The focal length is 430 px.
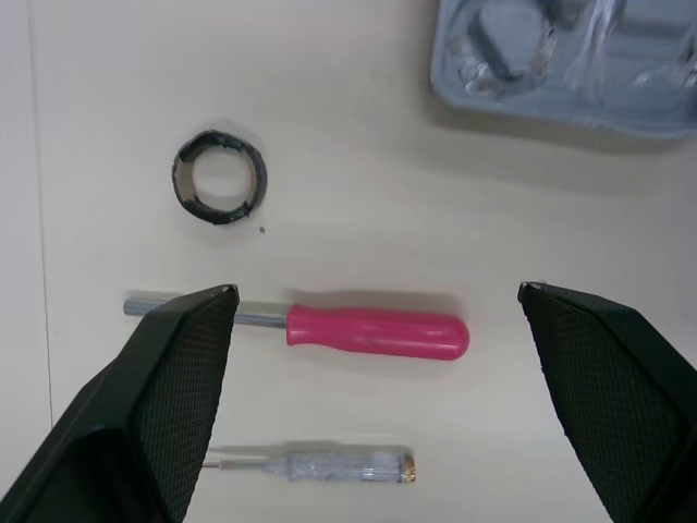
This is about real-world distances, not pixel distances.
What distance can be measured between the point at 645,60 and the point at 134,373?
0.712 feet

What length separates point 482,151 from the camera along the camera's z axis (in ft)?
0.65

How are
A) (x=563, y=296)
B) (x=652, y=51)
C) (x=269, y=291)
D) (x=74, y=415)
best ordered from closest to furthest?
(x=74, y=415)
(x=563, y=296)
(x=652, y=51)
(x=269, y=291)

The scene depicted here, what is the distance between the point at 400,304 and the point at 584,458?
5.94 inches

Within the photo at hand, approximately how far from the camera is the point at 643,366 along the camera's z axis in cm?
6.3

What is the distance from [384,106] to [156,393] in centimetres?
17.7

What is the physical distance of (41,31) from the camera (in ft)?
0.74

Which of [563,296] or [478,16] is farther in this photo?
[478,16]

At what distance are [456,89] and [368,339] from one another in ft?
0.41

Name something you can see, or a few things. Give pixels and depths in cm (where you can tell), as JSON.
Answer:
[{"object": "pink screwdriver", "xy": [376, 333], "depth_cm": 21.8}, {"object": "clear tester screwdriver", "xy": [327, 467]}]

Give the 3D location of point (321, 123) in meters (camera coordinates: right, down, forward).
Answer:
(-0.013, -0.069, 0.213)

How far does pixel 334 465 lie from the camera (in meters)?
0.26

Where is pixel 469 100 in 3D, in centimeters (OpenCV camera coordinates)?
(5.5, -7.2, 19.0)

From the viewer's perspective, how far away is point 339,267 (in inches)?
9.01

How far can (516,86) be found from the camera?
0.602 feet

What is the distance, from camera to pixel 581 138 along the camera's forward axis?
0.616 ft

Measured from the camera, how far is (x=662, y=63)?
175 millimetres
